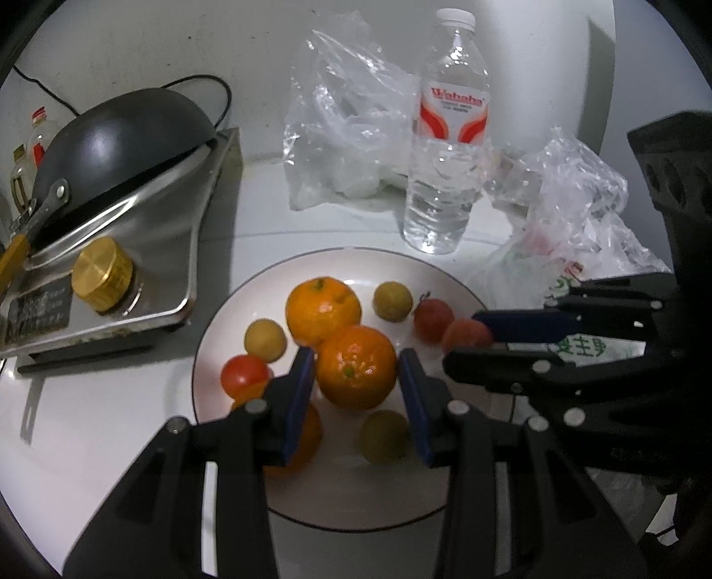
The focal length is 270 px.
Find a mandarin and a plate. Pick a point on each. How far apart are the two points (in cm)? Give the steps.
Mandarin: at (356, 365), depth ≈ 11.0 cm
Plate: at (356, 498), depth ≈ 9.6 cm
Gap in the image plane ≈ 6.3 cm
Depth gap = 11.0 - 9.6 = 1.4 cm
Total distance = √(gap in the image plane² + depth gap²) = √(6.3² + 1.4²) = 6.5 cm
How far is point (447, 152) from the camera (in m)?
0.184
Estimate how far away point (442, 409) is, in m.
0.078
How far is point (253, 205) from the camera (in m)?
0.325
